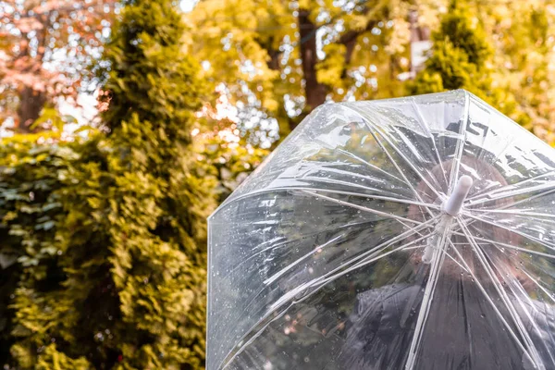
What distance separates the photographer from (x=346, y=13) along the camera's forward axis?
35.0ft

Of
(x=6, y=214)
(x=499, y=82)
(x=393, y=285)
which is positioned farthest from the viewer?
(x=499, y=82)

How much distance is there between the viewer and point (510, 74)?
32.7 ft

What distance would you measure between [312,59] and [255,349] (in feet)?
35.4

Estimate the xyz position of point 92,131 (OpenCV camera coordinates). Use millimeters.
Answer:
(-1261, -362, 3719)

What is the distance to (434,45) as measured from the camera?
17.4 ft

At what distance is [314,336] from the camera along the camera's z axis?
5.65 ft

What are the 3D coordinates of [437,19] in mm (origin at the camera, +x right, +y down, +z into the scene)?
(2516, -2588, 8570)

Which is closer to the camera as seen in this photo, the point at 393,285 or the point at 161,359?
the point at 393,285

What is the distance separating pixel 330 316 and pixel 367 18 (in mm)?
8994

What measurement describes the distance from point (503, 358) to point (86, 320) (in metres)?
2.61

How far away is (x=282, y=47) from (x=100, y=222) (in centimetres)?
1105

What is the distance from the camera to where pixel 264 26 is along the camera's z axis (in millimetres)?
11914

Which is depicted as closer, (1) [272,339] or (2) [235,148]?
(1) [272,339]

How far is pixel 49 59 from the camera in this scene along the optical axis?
958 centimetres

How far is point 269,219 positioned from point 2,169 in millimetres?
3359

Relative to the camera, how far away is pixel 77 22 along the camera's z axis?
9430mm

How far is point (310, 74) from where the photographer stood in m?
12.1

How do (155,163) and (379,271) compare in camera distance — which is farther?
(155,163)

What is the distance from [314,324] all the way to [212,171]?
254cm

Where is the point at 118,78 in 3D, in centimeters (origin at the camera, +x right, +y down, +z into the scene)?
(-102, -68, 350)

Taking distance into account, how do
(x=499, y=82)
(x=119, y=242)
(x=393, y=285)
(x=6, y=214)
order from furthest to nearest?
(x=499, y=82), (x=6, y=214), (x=119, y=242), (x=393, y=285)

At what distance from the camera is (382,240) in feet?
5.49
